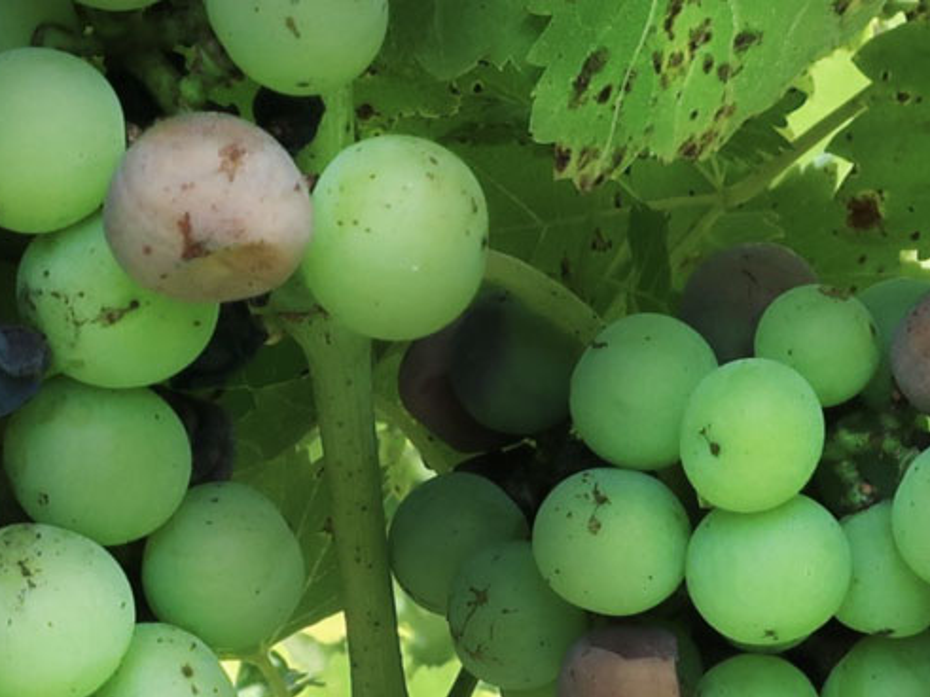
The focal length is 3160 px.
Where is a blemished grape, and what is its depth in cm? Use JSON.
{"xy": [209, 209], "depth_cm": 22.7}
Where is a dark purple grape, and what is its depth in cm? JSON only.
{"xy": [739, 294], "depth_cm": 28.1}
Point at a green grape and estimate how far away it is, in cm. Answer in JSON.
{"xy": [396, 237], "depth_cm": 23.9}
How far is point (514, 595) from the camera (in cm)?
27.2
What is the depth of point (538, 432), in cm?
28.7
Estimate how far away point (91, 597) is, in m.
0.239
